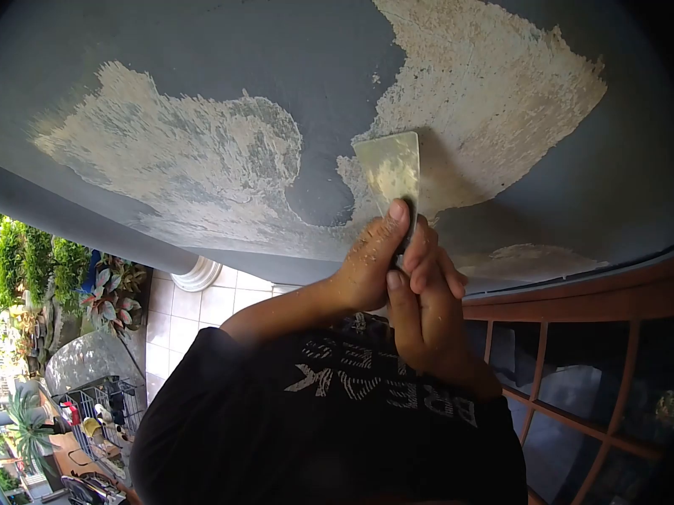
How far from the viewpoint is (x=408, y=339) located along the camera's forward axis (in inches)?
7.89

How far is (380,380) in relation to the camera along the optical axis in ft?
0.725

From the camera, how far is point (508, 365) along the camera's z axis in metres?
1.312

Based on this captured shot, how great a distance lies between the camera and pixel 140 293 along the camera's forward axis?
1.659m

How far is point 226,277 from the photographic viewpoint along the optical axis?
1.811m

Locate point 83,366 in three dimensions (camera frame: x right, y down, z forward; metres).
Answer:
(-2.253, 1.024, 1.284)

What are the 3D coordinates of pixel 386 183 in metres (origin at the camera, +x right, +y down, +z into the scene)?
(0.038, -0.052, 0.190)

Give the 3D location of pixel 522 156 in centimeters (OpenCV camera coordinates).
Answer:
(15.6, -8.1, 16.4)

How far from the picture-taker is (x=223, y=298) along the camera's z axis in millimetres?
1842

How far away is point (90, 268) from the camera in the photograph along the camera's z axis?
122.7 centimetres

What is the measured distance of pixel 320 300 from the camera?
0.256 m

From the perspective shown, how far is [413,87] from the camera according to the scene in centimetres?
12.9
